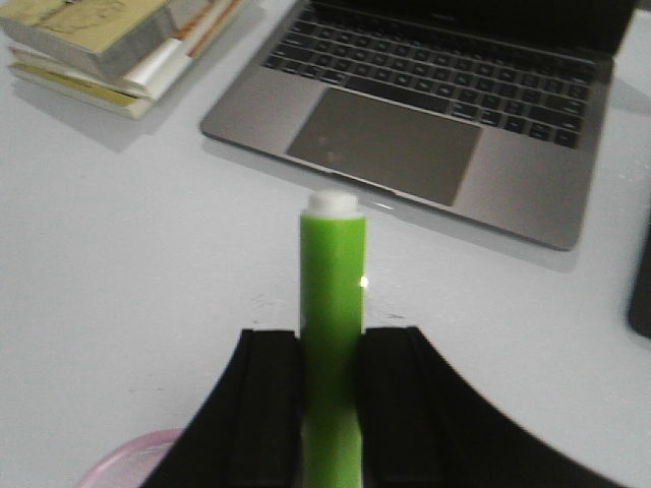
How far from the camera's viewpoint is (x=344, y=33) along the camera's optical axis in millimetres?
482

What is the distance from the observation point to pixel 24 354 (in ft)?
1.08

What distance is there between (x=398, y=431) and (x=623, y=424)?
0.864 ft

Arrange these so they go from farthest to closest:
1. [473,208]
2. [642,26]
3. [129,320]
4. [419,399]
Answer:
[642,26]
[473,208]
[129,320]
[419,399]

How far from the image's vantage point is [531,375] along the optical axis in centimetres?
30.0

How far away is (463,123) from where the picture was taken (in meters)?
0.41

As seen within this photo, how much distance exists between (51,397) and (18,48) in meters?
0.32

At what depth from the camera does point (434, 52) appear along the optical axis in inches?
18.05

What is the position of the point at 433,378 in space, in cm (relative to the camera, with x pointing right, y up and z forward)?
(2.1, -2.7, 9.3)

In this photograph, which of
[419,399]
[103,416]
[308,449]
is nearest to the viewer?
[419,399]

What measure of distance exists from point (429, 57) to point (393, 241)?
19.6 cm

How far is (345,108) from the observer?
0.43 m

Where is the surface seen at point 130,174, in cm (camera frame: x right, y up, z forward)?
(-15.7, 4.7, 41.2)

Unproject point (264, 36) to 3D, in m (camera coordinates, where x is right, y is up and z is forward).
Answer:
(-0.058, 0.196, 0.504)

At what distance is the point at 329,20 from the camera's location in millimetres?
494

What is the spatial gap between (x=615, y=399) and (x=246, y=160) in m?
0.30

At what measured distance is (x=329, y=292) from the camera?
10.3 cm

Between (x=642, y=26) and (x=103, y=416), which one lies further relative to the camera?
(x=642, y=26)

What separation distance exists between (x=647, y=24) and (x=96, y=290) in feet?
1.76

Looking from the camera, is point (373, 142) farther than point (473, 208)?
Yes

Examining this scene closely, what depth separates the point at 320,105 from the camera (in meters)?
0.43

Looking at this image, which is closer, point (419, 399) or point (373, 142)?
point (419, 399)

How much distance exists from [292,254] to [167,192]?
0.12 metres
